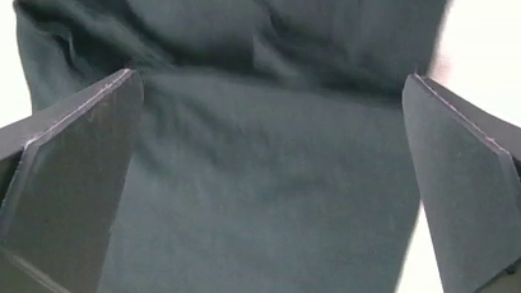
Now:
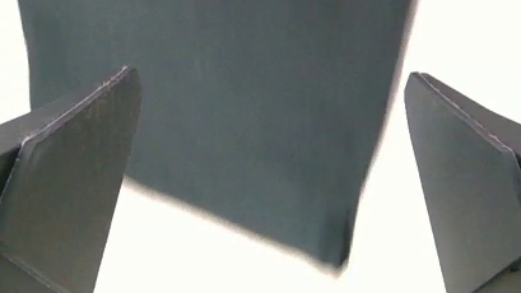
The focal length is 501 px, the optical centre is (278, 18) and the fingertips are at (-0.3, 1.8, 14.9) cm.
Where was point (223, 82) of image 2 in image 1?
[233, 259]
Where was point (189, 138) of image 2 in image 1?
out of view
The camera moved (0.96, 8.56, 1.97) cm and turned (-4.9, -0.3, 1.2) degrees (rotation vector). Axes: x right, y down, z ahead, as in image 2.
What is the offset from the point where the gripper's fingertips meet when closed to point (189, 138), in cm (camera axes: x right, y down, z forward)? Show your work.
In image 1: out of view, so can't triangulate
Depth by eye ≈ 33.8 cm
Right of the camera = (x − centre x) × depth ÷ focal length = (189 − 278) × 33.8 ÷ 501 = -6.0 cm
Down from the camera = (y − centre y) × depth ÷ focal length = (138 − 18) × 33.8 ÷ 501 = 8.1 cm
From the fingertips = (right, down, depth) − fingertips = (-6.0, 8.1, 33.8) − (-0.3, 1.8, 14.9) = (-5.7, 6.3, 18.9) cm
Between the fingers? no
